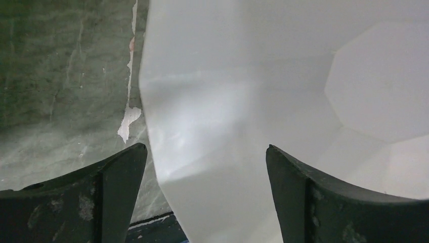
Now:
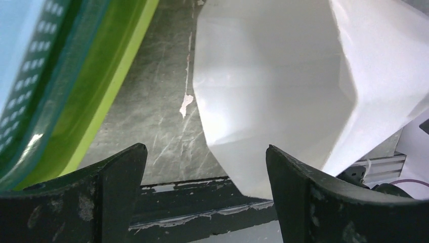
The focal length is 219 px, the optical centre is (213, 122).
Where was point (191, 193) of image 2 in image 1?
[140, 237]
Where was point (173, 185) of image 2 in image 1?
hidden
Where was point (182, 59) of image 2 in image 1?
[120, 48]
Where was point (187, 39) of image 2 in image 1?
[129, 11]
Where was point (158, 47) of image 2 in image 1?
[66, 21]
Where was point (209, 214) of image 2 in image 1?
out of view
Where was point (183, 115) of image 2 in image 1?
[124, 138]
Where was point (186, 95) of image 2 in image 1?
[130, 108]
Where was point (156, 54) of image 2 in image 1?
[63, 36]
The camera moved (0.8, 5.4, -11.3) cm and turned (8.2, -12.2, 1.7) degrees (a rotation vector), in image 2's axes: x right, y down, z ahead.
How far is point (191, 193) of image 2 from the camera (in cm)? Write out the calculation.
In image 1: (140, 237)
Lens distortion: small
Corrected for the turn = (140, 237) rotated by (-8.2, 12.2, -1.7) degrees = (189, 275)
Disparity in y = 275 - 193 = 82 px
Pixels from centre = 275 - 122 = 153 px
Depth = (focal length * move down - pixels from centre * move ahead) / disparity = (219 * 5.4 - 153 * (-11.3)) / 82 = (1182.6 - (-1728.9)) / 82 = 2911.5 / 82 = 35.5 cm
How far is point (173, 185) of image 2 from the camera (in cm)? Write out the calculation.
In image 1: hidden, so can't triangulate
Depth ~ 33.8 cm
